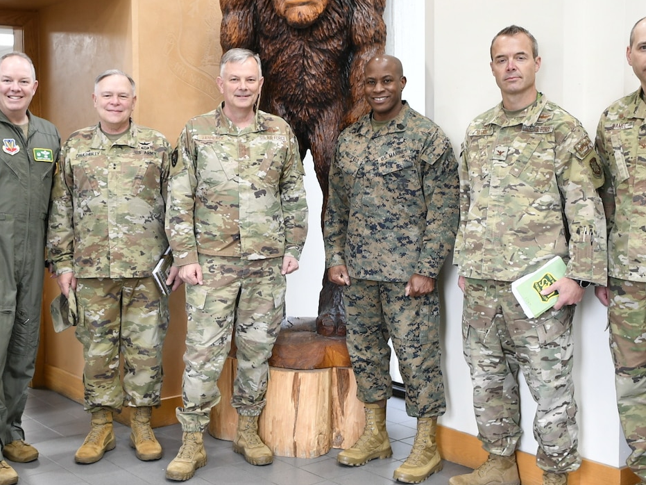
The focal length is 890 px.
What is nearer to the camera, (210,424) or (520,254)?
(520,254)

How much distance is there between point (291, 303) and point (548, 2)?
282cm

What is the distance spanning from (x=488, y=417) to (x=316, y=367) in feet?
2.83

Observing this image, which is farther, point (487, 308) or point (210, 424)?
point (210, 424)

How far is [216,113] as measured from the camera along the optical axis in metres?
3.84

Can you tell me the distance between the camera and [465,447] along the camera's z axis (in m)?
4.01

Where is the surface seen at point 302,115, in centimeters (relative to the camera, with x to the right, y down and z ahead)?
(-10, -61, 429)

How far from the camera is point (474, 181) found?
3497 mm

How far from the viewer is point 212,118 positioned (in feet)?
12.6

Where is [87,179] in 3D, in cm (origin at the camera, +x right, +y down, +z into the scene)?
(-103, -27, 379)

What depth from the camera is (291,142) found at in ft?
12.9

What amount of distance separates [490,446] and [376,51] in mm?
1805

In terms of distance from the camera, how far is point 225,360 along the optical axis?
13.7ft

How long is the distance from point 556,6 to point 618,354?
52.0 inches

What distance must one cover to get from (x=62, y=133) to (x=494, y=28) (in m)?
2.46

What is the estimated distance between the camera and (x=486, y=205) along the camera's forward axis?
3.43 metres

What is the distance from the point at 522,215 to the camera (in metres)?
3.35

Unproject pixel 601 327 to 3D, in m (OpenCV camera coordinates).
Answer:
(1.06, 0.32, 3.55)

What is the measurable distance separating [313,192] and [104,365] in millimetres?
2200

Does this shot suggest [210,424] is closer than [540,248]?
No

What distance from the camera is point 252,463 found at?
3.98 m
